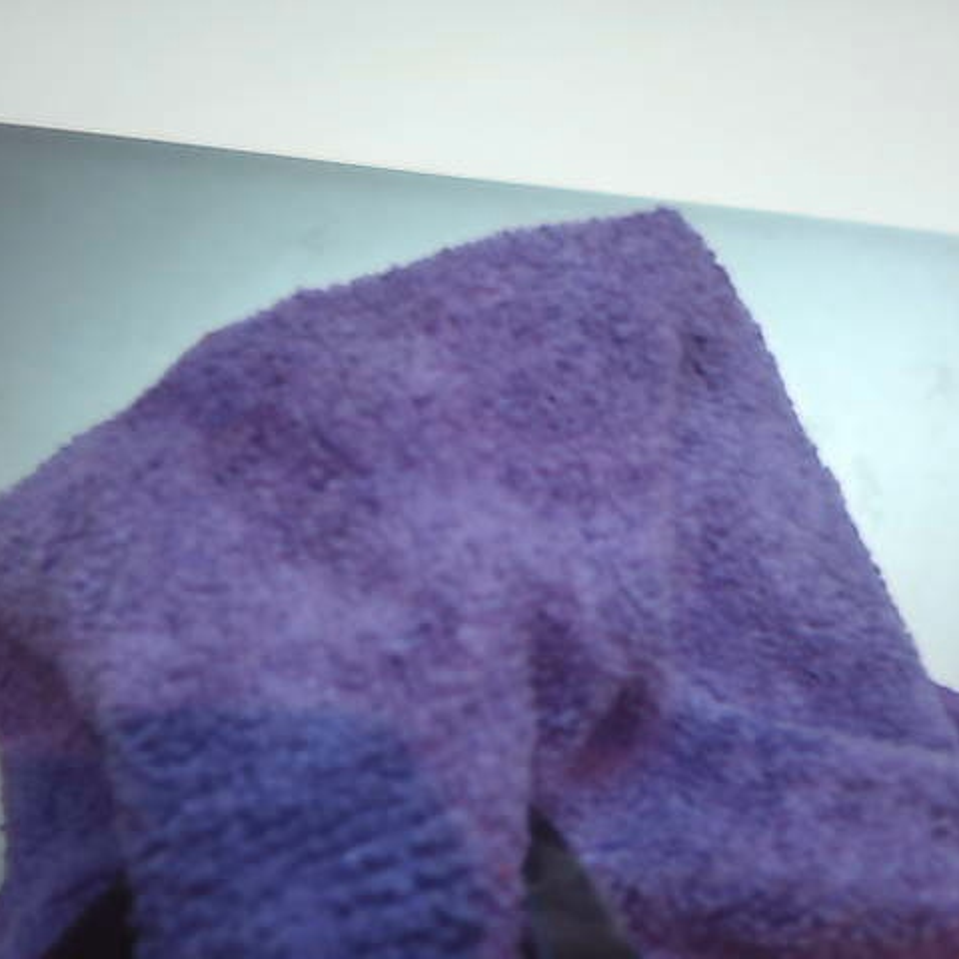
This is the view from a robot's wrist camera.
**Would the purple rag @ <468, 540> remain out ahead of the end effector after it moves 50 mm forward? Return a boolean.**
false

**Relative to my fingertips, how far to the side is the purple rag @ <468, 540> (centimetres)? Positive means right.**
1.1

